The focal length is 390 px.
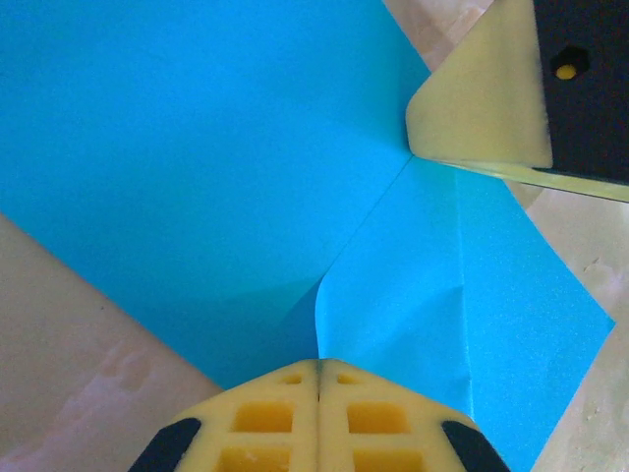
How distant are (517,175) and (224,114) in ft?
0.223

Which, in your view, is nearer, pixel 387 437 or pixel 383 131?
pixel 387 437

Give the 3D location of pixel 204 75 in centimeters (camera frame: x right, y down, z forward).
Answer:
(-2.4, -3.5, 8.4)

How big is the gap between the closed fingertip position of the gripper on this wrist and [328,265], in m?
0.022

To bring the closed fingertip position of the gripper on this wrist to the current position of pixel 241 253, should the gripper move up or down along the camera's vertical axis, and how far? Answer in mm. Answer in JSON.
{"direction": "up", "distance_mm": 26}

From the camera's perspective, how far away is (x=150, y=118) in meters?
0.080

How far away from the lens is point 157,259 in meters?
0.081

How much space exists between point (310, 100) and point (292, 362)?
0.064 metres

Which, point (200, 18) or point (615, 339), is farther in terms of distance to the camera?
point (615, 339)

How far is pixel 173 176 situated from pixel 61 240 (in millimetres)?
25

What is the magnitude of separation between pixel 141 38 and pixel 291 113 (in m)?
0.035

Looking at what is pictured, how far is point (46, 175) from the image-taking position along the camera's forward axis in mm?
73

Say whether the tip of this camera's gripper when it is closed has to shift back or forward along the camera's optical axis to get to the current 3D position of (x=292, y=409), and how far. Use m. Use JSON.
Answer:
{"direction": "back", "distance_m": 0.025}

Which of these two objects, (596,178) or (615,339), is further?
(615,339)

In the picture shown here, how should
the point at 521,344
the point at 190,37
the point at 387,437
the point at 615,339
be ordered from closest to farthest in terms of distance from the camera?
the point at 387,437 → the point at 190,37 → the point at 521,344 → the point at 615,339

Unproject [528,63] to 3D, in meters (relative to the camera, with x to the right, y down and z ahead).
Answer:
(0.039, -0.032, 0.070)

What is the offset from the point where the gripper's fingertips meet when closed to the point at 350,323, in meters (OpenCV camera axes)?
(0.008, -0.008, 0.003)

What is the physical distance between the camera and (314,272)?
9.5 centimetres

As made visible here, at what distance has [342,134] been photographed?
3.86 inches

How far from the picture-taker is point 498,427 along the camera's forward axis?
12.1 centimetres

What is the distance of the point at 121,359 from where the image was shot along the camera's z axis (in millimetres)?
79

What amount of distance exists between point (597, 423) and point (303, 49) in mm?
167

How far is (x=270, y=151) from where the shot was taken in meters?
0.091

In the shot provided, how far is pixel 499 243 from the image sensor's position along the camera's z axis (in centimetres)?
12.1

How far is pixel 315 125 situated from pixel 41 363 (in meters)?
0.077

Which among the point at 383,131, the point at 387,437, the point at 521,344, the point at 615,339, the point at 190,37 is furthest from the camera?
the point at 615,339

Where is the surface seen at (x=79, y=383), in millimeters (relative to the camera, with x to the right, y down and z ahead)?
(-47, 29, 76)
